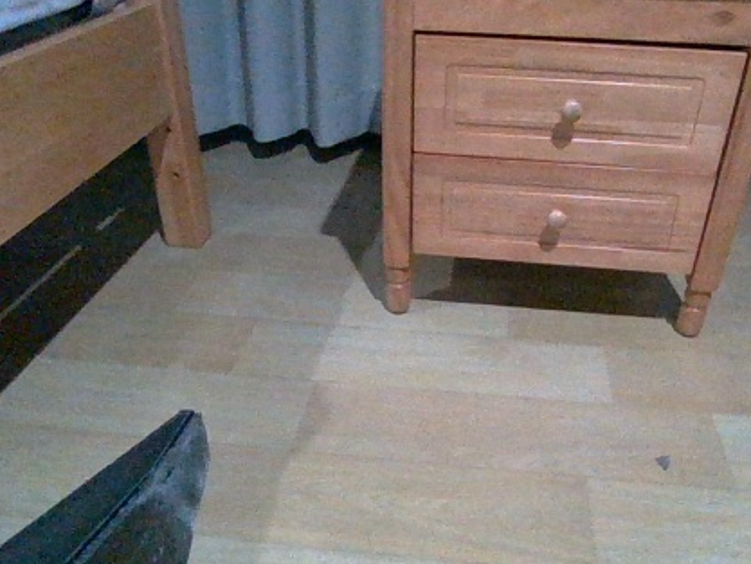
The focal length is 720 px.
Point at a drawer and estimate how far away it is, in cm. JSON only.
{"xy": [620, 105], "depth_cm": 82.0}
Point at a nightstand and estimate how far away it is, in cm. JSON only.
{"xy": [580, 74], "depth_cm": 80.8}
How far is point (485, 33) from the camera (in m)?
0.80
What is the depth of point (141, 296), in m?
1.06
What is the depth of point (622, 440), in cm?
81.5
